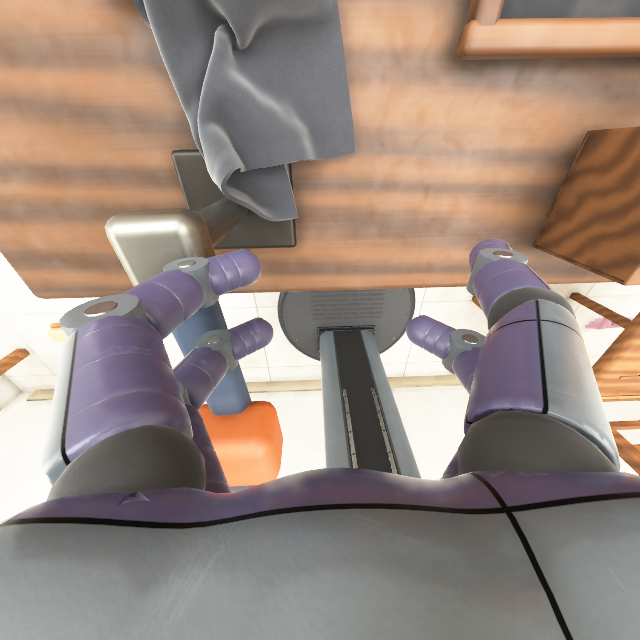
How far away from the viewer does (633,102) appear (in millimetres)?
257

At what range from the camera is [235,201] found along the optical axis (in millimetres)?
242

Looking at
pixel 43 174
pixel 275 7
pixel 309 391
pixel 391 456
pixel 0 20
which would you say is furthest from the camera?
pixel 309 391

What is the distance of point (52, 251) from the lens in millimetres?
326

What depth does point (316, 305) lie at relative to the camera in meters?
1.003

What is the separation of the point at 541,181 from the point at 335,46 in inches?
11.02

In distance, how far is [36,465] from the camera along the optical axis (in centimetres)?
122.7

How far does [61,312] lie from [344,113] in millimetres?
1745

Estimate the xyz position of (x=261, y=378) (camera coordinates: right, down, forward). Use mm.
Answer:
(-391, 391, 1618)

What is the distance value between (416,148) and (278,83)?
158 millimetres

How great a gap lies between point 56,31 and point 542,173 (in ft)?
1.692

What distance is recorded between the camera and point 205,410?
224mm

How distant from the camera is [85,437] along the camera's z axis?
0.137 feet

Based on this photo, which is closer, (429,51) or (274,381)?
(429,51)

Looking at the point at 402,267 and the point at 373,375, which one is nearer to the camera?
the point at 402,267

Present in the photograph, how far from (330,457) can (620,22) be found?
0.777m

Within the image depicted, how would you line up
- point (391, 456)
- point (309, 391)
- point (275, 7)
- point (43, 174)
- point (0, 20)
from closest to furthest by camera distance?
1. point (275, 7)
2. point (0, 20)
3. point (43, 174)
4. point (391, 456)
5. point (309, 391)

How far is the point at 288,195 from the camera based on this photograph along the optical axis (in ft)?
0.923

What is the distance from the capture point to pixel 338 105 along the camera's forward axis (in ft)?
0.812

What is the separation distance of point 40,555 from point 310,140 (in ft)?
1.049

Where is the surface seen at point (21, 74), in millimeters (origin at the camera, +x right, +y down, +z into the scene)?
(-285, -234, 231)

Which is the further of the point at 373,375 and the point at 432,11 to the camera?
the point at 373,375

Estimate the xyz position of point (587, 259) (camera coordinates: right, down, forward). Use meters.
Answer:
(0.301, -0.068, 0.273)
